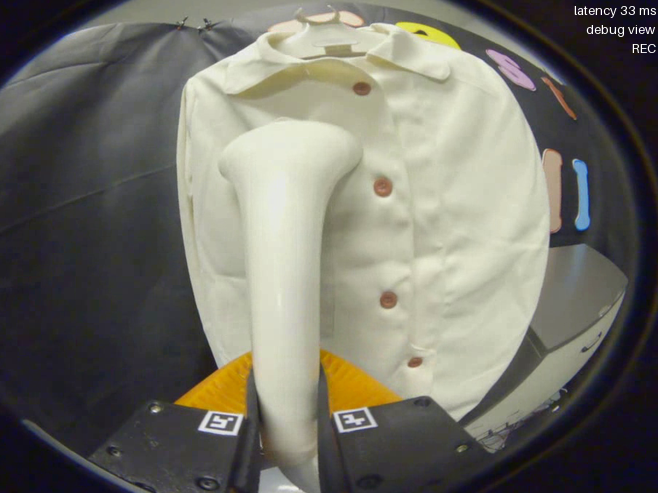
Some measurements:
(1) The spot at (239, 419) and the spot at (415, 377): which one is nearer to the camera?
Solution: The spot at (239, 419).
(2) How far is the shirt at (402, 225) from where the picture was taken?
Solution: About 18.2 centimetres.
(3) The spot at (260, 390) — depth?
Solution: About 8.8 centimetres.
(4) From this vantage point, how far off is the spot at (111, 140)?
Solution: About 23.7 centimetres.
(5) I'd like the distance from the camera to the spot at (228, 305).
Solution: About 21.9 centimetres.
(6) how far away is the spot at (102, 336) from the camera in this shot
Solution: About 22.5 centimetres.
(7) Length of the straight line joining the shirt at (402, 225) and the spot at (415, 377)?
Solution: About 17.4 centimetres.
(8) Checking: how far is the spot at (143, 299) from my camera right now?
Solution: About 30.2 centimetres.
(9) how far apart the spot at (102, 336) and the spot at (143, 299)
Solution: About 11.4 centimetres.
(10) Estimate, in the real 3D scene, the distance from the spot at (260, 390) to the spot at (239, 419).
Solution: About 3.1 centimetres.
